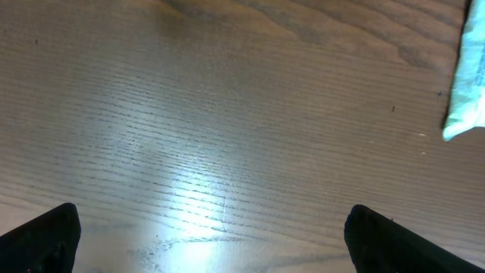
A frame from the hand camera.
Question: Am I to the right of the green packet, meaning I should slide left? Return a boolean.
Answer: false

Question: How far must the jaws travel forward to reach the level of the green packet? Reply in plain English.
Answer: Around 148 millimeters to go.

